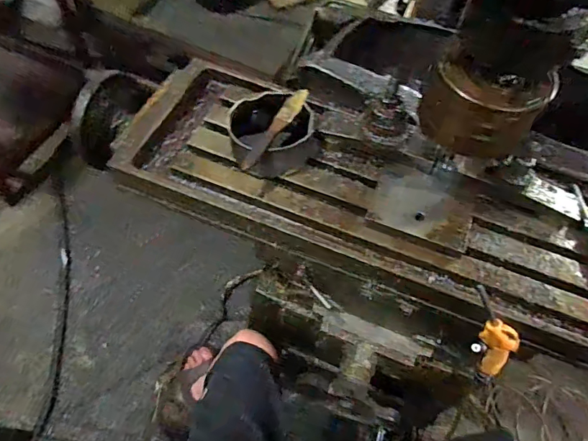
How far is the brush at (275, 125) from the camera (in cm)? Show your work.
Opposite edges: (305, 89), (244, 171)
True size parallel to the image plane ~ 13.1 cm
Size in pixels = sqrt((305 - 244)**2 + (171 - 89)**2) = 102 px
Focal length ~ 450 px
Depth = focal length * true size / size in pixels = 450 * 13.1 / 102 = 57.8 cm
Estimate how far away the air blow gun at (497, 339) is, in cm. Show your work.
Opposite edges: (482, 286), (483, 381)
True size parallel to the image plane ~ 12.2 cm
Size in pixels = sqrt((483 - 482)**2 + (381 - 286)**2) = 95 px
Depth = focal length * true size / size in pixels = 450 * 12.2 / 95 = 57.8 cm
